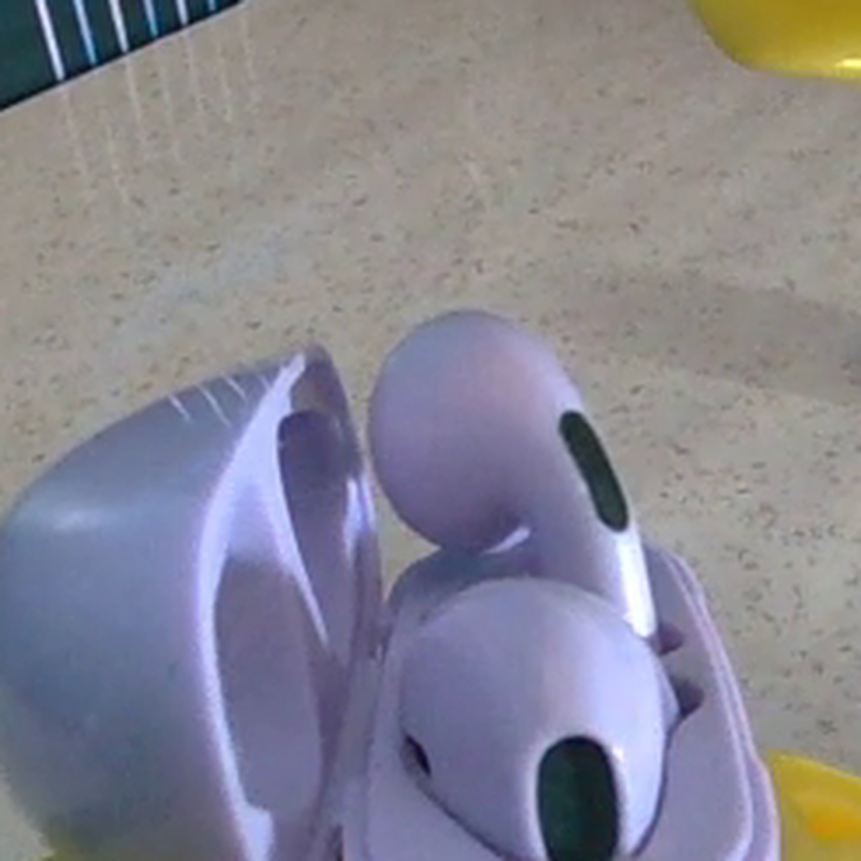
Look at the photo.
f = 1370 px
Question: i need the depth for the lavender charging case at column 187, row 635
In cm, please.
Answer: 5.6

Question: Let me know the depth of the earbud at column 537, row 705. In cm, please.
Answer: 5.8

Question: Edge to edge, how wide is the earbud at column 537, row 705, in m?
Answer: 0.012

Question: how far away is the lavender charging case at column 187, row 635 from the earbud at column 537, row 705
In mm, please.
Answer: 15

